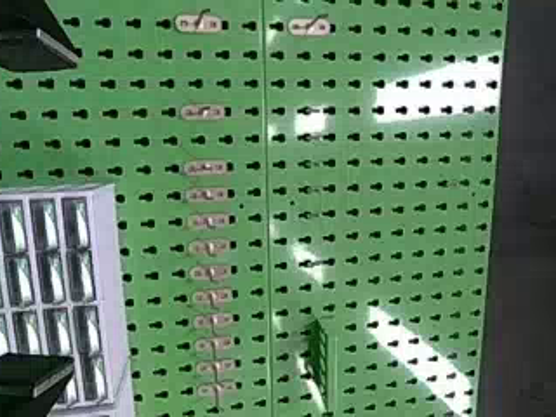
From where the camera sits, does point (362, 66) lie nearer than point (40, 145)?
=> Nope
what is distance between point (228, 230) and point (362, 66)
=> 40.1 cm
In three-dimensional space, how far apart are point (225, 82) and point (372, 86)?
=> I get 28.2 cm.
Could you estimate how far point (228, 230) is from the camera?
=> Estimated at 71.3 cm.
